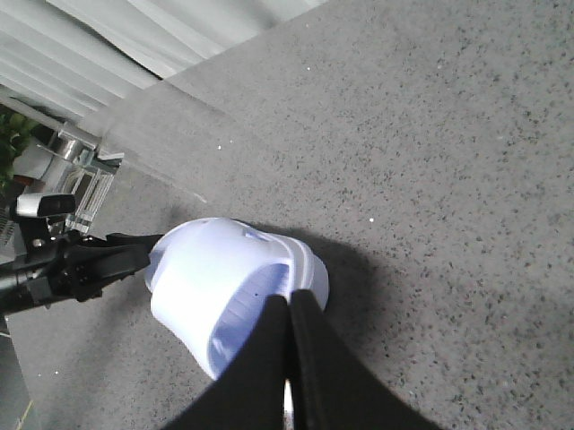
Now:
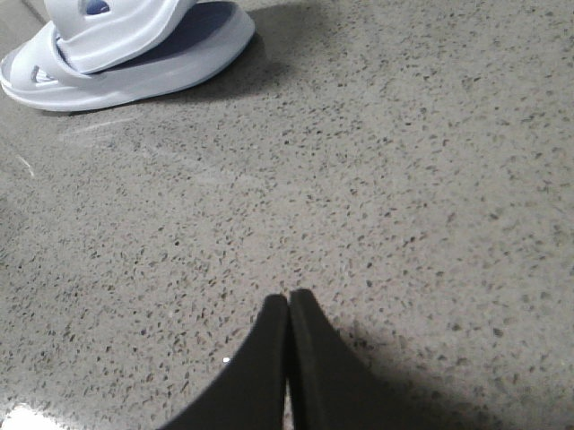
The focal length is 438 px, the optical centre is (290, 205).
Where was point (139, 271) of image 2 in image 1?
out of view
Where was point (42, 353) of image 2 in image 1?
out of view
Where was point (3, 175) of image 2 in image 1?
[165, 379]
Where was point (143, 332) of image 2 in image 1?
out of view
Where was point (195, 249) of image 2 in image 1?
out of view
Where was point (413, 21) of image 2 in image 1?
[468, 375]
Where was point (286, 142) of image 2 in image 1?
out of view
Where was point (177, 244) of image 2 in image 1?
out of view
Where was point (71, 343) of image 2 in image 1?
out of view
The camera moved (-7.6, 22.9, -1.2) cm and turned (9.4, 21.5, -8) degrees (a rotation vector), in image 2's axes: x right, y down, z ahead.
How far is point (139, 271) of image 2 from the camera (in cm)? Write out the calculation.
In image 1: out of view, so can't triangulate
Depth by eye ≈ 20.3 cm
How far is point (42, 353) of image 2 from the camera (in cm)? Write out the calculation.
In image 1: out of view, so can't triangulate
Depth by eye ≈ 19.6 cm
